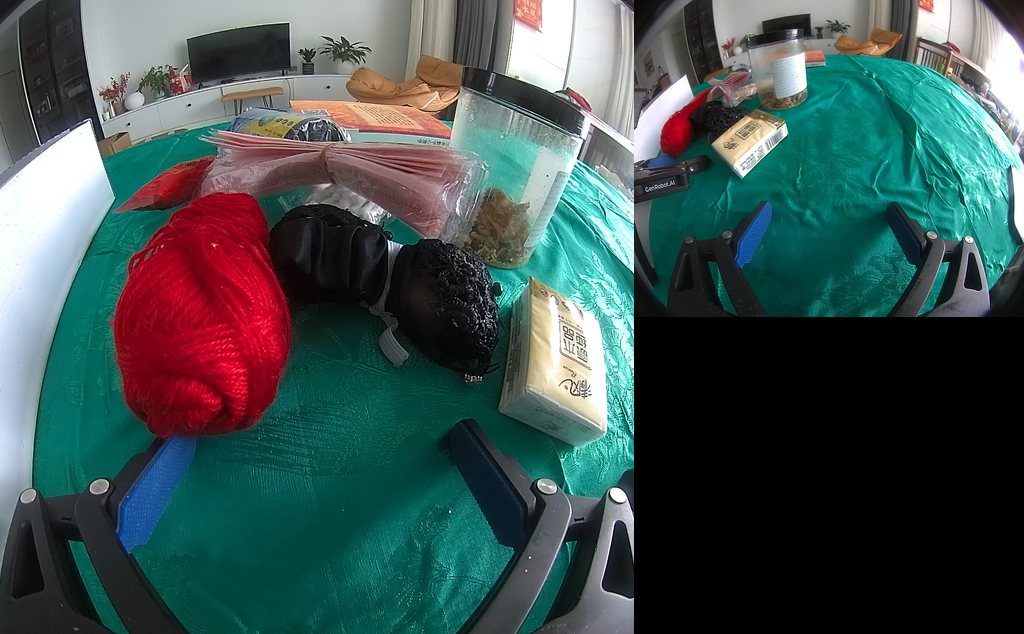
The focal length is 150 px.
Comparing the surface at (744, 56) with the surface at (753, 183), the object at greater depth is the surface at (744, 56).
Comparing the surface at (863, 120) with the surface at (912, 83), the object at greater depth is the surface at (912, 83).
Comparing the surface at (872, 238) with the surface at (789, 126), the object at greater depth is the surface at (789, 126).
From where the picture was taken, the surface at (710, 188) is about 12.7 centimetres away.
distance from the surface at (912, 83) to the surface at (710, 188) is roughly 45.0 centimetres
